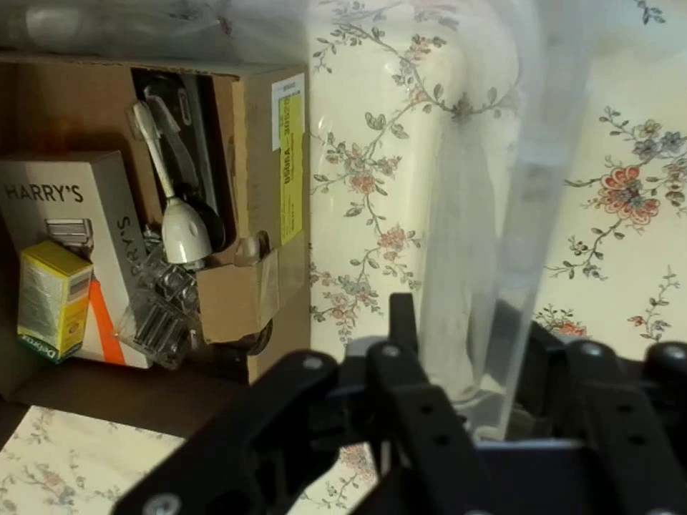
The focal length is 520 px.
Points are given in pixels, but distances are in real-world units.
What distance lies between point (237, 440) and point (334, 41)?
1.067 ft

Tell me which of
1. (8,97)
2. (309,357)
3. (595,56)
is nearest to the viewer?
(309,357)

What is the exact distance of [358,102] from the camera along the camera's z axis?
375 millimetres

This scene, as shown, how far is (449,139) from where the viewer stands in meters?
0.363

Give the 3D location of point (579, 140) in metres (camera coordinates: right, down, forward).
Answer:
(0.154, -0.076, 0.339)

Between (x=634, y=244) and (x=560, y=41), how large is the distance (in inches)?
5.68

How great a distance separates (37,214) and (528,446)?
405 mm

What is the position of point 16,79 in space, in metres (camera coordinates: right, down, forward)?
(-0.240, -0.132, 0.395)

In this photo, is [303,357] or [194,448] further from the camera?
[303,357]

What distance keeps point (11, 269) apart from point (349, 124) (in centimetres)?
29.4

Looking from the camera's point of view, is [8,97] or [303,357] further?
[8,97]

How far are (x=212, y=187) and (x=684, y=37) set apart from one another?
11.88 inches

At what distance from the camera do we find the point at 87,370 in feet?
1.535

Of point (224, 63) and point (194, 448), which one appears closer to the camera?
point (194, 448)

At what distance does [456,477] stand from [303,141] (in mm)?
328

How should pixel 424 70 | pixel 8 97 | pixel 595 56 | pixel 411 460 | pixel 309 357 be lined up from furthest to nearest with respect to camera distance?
pixel 8 97 → pixel 424 70 → pixel 595 56 → pixel 309 357 → pixel 411 460

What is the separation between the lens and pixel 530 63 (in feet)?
1.080

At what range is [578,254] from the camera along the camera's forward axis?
1.209ft

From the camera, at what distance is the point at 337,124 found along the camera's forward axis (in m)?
0.387

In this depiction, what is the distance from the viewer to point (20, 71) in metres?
0.391

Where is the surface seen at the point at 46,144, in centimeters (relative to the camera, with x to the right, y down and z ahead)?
(-22.6, -8.6, 40.7)

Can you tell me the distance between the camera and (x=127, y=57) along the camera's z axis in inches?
15.99

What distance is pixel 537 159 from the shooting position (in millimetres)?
352
